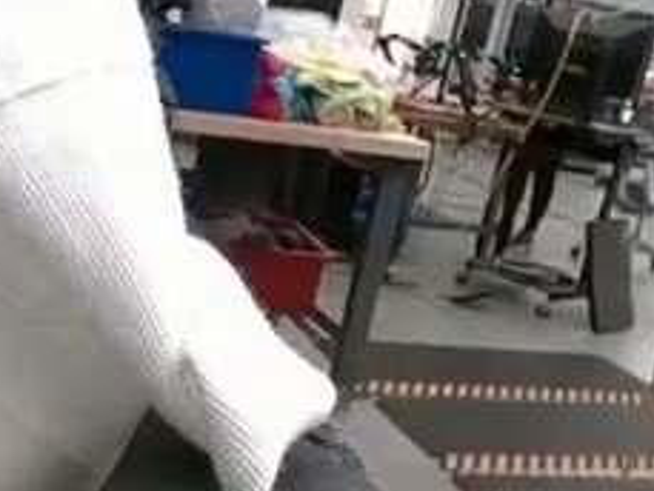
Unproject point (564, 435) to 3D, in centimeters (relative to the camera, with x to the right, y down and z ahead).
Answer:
(86.2, 71.8, 370.7)

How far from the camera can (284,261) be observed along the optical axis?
3.011m

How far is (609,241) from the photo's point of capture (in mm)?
5268

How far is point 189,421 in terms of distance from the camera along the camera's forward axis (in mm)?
93

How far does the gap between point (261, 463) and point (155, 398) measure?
0.058 feet

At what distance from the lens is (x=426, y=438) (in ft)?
11.184

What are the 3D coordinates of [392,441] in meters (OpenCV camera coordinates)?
(0.213, 0.682, 3.310)

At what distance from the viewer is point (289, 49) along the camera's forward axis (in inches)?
112.78

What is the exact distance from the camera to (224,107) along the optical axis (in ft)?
8.685

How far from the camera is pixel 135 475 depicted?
0.260 feet

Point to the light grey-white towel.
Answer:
[32,472]

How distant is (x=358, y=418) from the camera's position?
3.430 m
